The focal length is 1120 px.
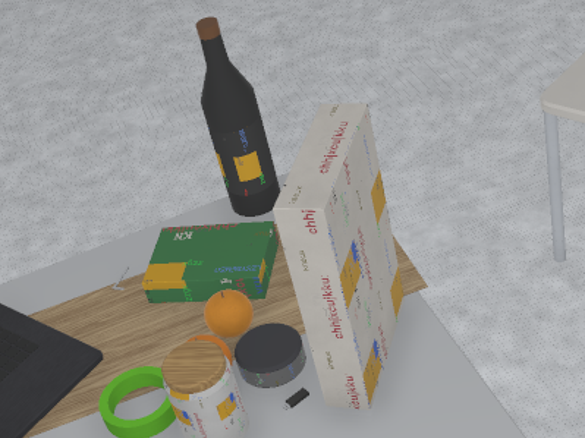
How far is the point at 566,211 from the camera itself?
2.84m

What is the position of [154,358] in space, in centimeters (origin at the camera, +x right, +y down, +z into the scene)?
(-17.9, 18.1, 144.0)

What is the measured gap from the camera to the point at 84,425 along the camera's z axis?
1.37 metres

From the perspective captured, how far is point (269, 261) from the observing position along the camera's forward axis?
151.5 cm

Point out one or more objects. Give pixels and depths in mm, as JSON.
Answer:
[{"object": "box", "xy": [211, 261], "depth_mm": 1508}, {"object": "can", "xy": [270, 355], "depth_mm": 1352}, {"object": "jar", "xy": [204, 396], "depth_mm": 1230}, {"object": "bottle", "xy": [236, 128], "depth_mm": 1537}]

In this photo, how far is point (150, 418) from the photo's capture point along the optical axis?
1.32 meters

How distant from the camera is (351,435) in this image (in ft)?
4.18

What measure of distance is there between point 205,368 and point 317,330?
131 millimetres

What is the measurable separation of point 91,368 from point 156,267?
0.557 ft

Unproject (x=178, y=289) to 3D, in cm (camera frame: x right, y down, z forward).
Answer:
(-15.4, 9.5, 149.9)

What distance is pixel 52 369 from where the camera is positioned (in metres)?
1.44

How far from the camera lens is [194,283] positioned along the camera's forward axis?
4.880ft

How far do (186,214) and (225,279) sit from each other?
0.738 ft

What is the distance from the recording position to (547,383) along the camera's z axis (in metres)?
2.42
